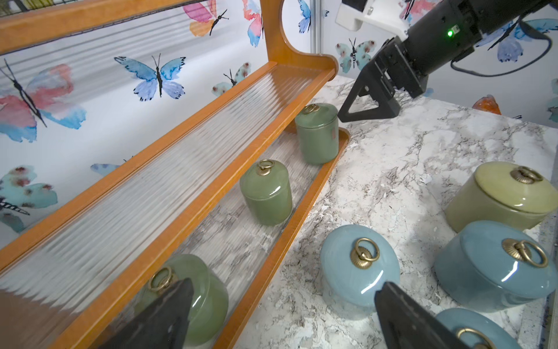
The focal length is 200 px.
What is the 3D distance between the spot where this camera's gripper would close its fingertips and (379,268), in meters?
0.140

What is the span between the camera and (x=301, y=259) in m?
0.297

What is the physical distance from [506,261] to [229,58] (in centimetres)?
65.6

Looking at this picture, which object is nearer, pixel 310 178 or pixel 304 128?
pixel 304 128

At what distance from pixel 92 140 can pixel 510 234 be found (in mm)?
702

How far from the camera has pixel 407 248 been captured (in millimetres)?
291

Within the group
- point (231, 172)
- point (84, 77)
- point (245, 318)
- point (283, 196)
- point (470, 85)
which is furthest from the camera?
point (470, 85)

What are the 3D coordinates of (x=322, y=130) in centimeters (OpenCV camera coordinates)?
(7.1, -7.6, 33.7)

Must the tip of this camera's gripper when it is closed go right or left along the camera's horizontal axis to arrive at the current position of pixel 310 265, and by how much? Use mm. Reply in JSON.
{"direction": "right", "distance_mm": 42}

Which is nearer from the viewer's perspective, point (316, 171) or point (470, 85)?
point (316, 171)

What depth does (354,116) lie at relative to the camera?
27.0 centimetres

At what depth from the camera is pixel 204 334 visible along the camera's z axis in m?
0.215

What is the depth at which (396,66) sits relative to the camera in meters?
0.218

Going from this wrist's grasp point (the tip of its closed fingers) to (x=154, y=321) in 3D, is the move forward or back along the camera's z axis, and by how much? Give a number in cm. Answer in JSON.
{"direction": "back", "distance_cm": 2.8}

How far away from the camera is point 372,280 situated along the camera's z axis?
18.7 centimetres

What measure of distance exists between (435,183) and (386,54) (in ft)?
0.859

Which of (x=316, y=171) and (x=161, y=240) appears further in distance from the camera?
(x=316, y=171)

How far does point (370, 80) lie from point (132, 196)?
28.8 centimetres

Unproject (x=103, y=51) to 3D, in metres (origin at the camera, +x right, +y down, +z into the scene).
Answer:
(-0.346, -0.230, 0.379)

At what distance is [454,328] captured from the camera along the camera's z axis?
0.164 metres

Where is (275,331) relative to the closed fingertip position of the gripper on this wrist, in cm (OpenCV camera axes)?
(-0.8, 12.8, 14.8)

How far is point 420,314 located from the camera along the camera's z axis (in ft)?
0.236

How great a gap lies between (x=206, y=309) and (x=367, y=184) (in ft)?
1.045

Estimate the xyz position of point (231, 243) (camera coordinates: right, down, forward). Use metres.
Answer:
(-0.082, 0.102, 0.323)

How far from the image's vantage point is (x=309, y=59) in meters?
0.362

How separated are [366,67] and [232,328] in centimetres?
32.2

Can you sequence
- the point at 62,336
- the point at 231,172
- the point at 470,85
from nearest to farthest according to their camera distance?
the point at 62,336 → the point at 231,172 → the point at 470,85
